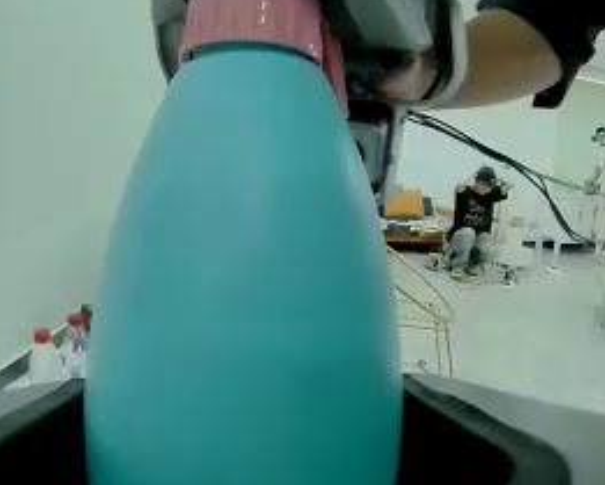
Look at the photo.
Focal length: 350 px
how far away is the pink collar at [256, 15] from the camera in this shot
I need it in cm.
7.4

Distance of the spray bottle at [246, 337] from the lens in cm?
6.5

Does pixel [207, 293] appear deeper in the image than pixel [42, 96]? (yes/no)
No

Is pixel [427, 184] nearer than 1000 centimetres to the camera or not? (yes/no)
Yes

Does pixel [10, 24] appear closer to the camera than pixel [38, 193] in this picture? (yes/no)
Yes

